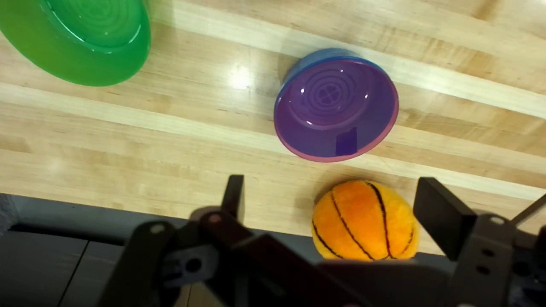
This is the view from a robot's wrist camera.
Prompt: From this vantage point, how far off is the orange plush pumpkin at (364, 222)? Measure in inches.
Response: 14.6 in

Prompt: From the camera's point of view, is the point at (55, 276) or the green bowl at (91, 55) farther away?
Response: The point at (55, 276)

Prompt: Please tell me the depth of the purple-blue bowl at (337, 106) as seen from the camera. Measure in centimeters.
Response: 34.8 cm

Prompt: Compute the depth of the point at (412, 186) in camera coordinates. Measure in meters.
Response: 0.449 m

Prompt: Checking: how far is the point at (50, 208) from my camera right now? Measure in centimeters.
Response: 169.3 cm

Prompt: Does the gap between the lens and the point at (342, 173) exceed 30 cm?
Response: Yes

